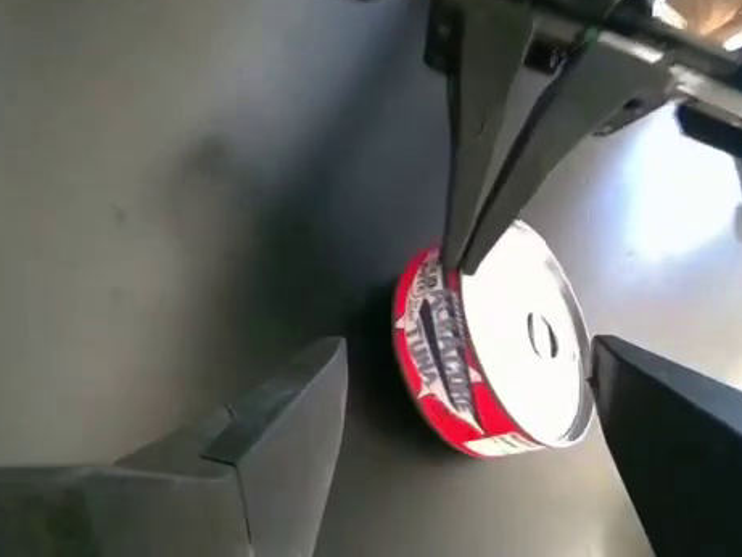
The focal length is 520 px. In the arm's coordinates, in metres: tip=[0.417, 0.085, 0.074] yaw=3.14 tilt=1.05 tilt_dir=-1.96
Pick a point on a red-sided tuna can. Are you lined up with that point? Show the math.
Red-sided tuna can: pixel (490, 337)
Where the gripper would land if lowered straight down: (319, 439)
Error right in the image ≈ 0.039 m
Error up in the image ≈ 0.030 m
Image right, in the arm's axes = (cos(yaw), sin(yaw)) = (cos(3.14), sin(3.14)) = (-1.000, 0.002)
Image up, in the arm's axes = (-sin(yaw), cos(yaw)) = (-0.002, -1.000)
Move = error right * image right + error up * image up = 0.039 * (-1.000, 0.002) + 0.030 * (-0.002, -1.000) = (-0.039, -0.030) m
Target = tip + move = (0.417, 0.085) + (-0.039, -0.030) = (0.378, 0.055) m
Length of the move = sqrt((-0.039)^2 + (-0.030)^2) = 0.049 m
Lined up (within 0.02 m)? 0.049 >= 0.02, so no
